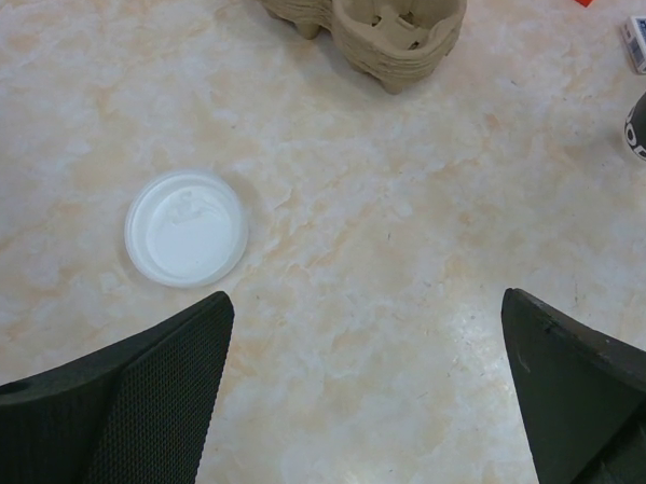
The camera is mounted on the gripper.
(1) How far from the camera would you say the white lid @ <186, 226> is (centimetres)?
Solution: 37.2 centimetres
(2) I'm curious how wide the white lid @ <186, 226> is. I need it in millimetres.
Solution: 94 millimetres
